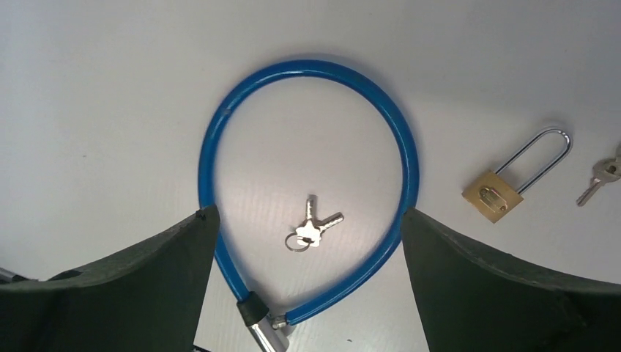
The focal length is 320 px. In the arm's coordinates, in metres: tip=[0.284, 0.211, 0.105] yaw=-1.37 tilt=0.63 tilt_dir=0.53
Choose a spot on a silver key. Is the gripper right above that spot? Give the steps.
Silver key: at (606, 169)
Where the gripper would land: (340, 159)
Gap right in the image ≈ 0.179 m
Gap up in the image ≈ 0.003 m
Image right, in the arm's axes = (cos(yaw), sin(yaw)) = (cos(-1.37), sin(-1.37)) = (0.199, -0.980)
Image up, in the arm's axes = (-sin(yaw), cos(yaw)) = (0.980, 0.199)
Move = gap right · image right + gap up · image up = 0.179 · (0.199, -0.980) + 0.003 · (0.980, 0.199) = (0.039, -0.175) m
Target = tip + move = (0.284, 0.211) + (0.039, -0.175) = (0.323, 0.036) m
Distance to move = √(0.039² + (-0.175)²) = 0.179 m
Lined up (within 0.02 m)? 0.179 ≥ 0.02, so no
